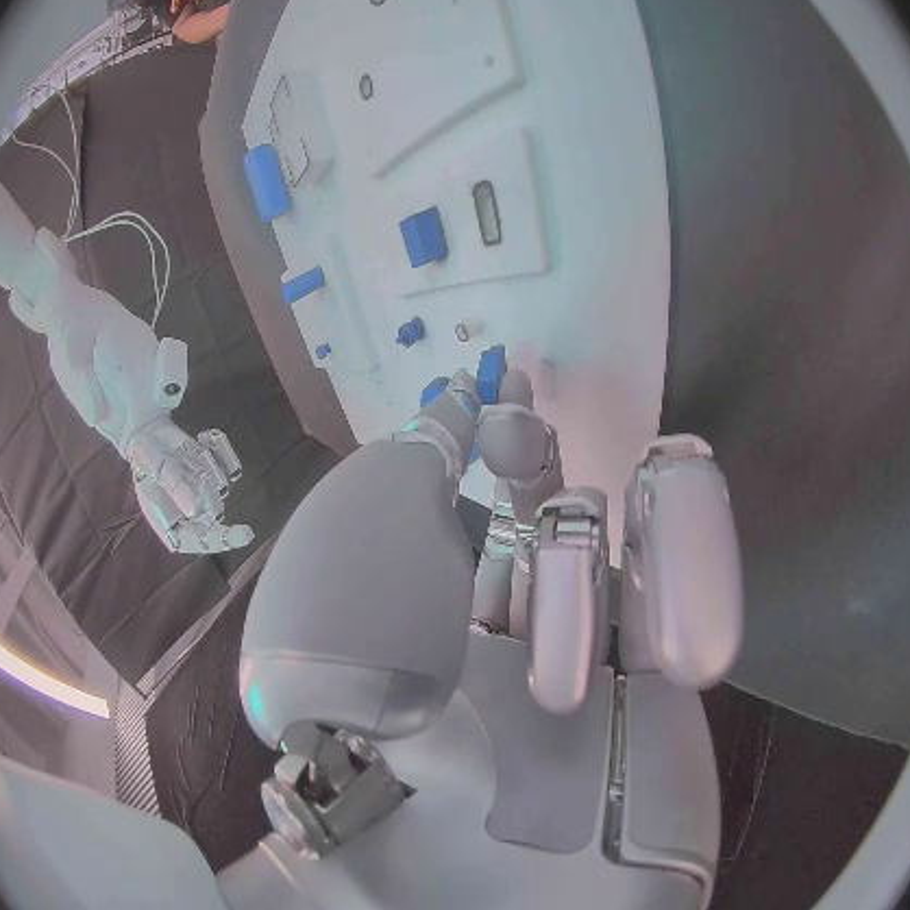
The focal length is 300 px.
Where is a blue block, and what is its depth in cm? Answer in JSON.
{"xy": [421, 231], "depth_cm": 12.6}
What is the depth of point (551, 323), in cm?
13.2
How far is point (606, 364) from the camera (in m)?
0.12
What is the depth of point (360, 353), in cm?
25.3
